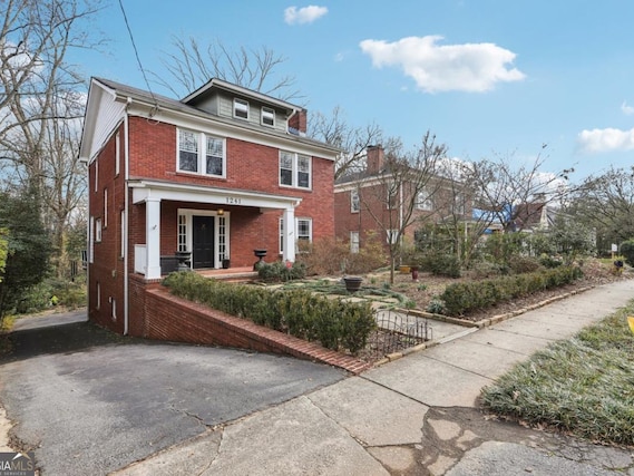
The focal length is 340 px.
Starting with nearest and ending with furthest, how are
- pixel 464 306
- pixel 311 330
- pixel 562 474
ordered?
pixel 562 474 → pixel 311 330 → pixel 464 306

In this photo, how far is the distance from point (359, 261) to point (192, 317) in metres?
8.93

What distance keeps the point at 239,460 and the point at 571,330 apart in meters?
6.43

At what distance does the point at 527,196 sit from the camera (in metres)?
15.2

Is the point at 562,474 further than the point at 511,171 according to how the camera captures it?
No

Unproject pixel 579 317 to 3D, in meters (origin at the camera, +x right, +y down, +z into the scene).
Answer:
(5.67, 1.70, 7.28)

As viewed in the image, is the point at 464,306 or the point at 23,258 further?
the point at 23,258

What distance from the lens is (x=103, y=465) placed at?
8.28 feet

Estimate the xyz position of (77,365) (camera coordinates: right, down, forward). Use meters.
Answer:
(-4.34, 2.30, 6.19)

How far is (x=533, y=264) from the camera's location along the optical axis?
12.2 m

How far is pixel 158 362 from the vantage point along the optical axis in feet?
17.9

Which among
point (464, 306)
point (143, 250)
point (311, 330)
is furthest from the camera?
point (143, 250)

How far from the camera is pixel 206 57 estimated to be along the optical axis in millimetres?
24752

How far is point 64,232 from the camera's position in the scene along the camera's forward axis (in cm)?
2343

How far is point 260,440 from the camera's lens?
2.82 m

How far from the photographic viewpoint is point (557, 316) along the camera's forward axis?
743cm

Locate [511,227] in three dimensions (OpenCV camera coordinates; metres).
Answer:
(9.94, -0.52, 17.24)

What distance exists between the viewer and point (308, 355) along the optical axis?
15.7ft

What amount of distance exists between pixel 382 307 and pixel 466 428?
466 cm

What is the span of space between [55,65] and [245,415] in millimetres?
23137

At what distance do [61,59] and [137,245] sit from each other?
15.0 metres

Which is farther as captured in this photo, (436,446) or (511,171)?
(511,171)

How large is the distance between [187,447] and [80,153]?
67.3 feet
